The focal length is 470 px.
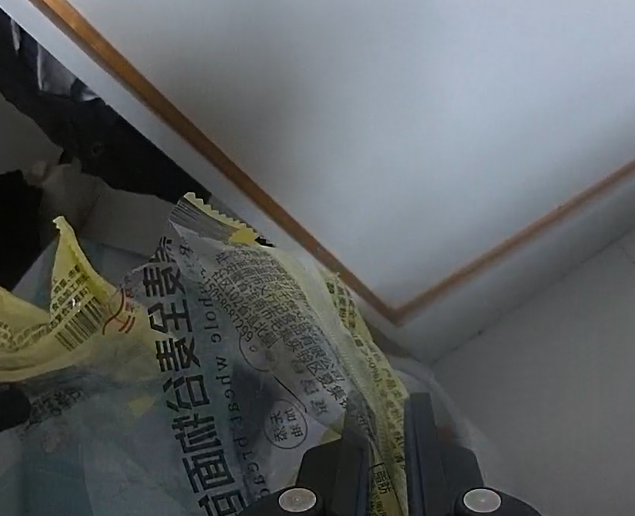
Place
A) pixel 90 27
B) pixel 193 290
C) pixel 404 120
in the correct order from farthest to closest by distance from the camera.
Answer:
1. pixel 404 120
2. pixel 90 27
3. pixel 193 290

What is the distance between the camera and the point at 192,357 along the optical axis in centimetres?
12.9

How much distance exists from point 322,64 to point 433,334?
0.352m

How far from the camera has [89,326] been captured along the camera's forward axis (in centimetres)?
16.7

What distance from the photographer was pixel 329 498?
0.078 m

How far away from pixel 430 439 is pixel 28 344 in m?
0.179

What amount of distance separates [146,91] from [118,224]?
125.1cm

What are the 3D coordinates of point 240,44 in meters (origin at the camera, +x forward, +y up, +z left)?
(0.259, 0.125, 0.049)

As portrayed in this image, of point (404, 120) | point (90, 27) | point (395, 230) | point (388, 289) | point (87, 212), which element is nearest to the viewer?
point (90, 27)

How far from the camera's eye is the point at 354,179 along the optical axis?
1.158 feet

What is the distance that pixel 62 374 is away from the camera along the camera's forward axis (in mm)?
173

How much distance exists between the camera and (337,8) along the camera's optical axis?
25.6 cm

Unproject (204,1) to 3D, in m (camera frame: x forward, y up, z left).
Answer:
(0.234, 0.143, 0.068)

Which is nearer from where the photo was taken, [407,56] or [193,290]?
[193,290]

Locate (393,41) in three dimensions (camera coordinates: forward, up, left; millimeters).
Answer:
(279, 139, -44)

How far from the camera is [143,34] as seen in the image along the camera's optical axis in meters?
0.237

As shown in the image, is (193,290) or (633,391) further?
(633,391)

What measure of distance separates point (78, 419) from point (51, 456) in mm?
29

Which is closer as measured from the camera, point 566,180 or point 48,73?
point 48,73

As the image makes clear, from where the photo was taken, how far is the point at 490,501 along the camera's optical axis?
2.73 inches

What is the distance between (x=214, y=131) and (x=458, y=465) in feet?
0.859

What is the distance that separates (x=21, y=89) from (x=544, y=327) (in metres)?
0.637

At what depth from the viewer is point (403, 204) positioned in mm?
383
